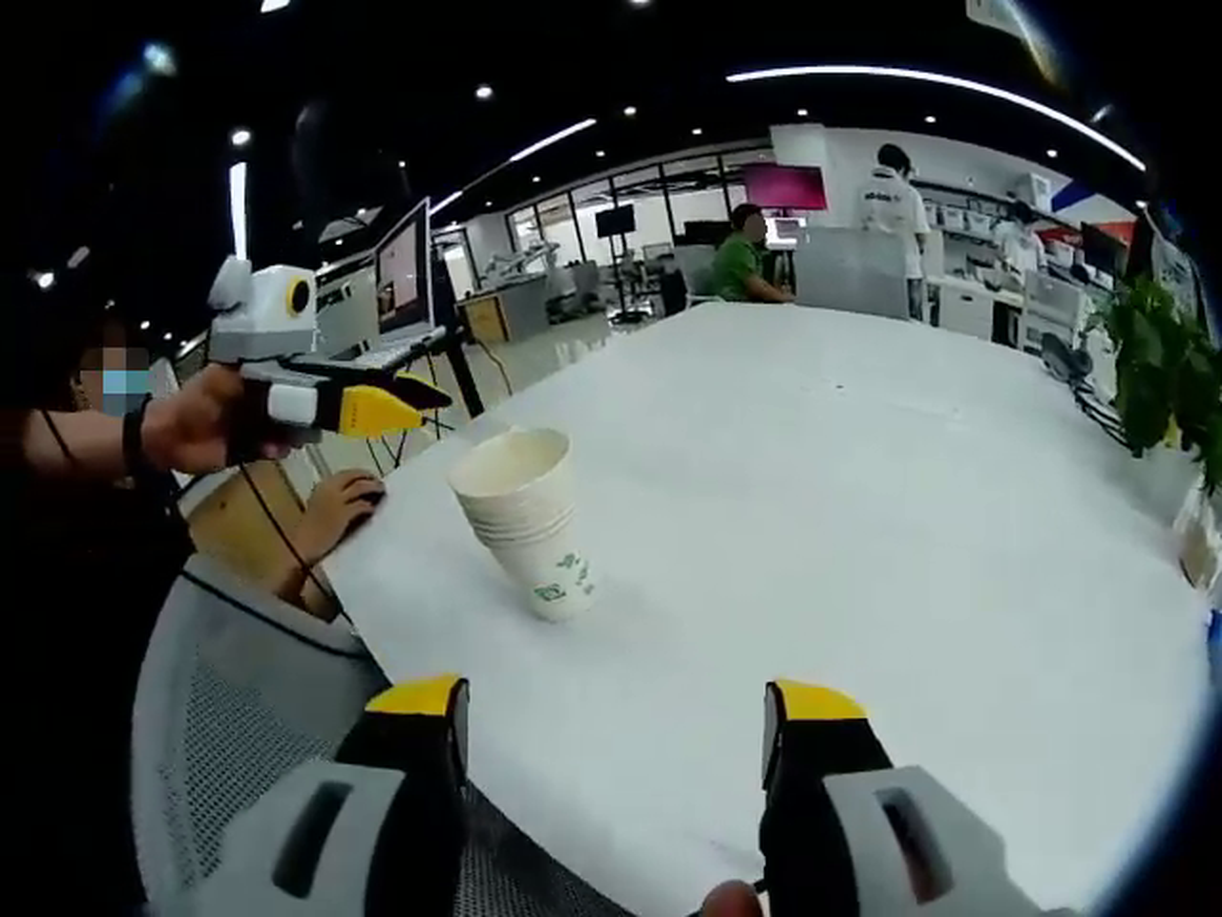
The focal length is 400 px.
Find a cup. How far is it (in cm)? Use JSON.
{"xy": [524, 526], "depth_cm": 21.3}
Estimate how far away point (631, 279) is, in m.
4.561
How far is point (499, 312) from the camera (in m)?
4.325
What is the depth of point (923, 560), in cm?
23.5
